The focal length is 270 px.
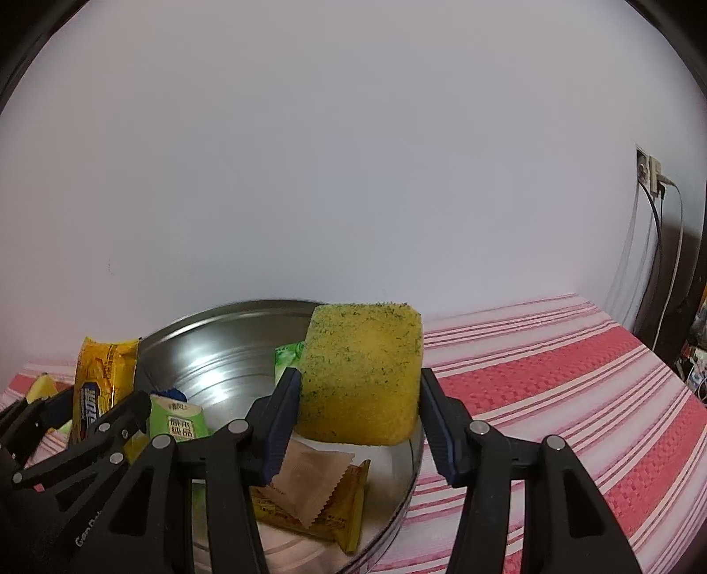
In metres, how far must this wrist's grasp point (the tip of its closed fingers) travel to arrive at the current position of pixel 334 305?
0.04

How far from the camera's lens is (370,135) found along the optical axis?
0.752 feet

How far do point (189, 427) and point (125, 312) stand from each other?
9.27 inches

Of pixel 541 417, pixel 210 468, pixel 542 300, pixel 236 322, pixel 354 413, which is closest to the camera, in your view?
pixel 210 468

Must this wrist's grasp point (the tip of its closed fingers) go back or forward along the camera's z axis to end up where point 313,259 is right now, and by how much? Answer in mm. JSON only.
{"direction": "forward", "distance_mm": 155}

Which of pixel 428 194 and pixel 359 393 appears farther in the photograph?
pixel 428 194

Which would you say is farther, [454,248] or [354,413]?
[454,248]

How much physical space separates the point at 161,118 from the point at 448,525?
435mm

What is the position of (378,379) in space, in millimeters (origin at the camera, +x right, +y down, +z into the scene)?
(10, 29, 103)

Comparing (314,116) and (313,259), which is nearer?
(314,116)

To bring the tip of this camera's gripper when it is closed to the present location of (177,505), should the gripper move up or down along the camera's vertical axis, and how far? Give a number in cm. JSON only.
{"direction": "down", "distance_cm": 1.8}

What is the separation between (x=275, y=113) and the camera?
20.5cm

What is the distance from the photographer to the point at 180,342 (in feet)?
0.77

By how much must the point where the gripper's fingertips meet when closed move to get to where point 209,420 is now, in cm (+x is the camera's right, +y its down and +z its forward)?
(-13.9, 7.4, 9.2)

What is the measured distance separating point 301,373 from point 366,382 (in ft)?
0.09

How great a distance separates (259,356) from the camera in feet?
0.88

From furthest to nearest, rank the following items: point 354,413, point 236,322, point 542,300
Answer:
point 542,300
point 236,322
point 354,413

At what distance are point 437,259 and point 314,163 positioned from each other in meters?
0.17

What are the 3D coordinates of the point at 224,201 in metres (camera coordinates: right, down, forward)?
(-0.129, -0.105, 0.239)

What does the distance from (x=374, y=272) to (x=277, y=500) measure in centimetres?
24.3

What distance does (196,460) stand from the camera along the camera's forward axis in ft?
0.21

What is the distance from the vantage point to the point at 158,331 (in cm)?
21.6

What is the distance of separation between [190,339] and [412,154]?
294 millimetres

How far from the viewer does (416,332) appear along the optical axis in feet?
0.37

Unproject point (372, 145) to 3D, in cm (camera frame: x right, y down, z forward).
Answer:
(1.9, -15.7, 23.5)

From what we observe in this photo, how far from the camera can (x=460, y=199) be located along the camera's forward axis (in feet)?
0.90

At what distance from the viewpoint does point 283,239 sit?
269 millimetres
